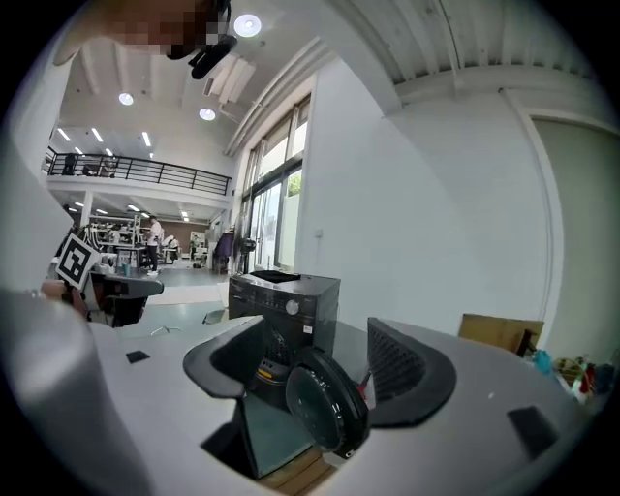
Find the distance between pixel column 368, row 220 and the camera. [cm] Approximately 120.3 centimetres.
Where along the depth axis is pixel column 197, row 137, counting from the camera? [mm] Approximately 4135 millimetres.
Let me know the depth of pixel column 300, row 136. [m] Approximately 2.643 metres.
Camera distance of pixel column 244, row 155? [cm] Approximately 471.6 centimetres.
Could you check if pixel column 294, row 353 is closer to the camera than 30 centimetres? No.
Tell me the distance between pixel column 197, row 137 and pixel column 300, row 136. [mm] Approximately 5066 millimetres.
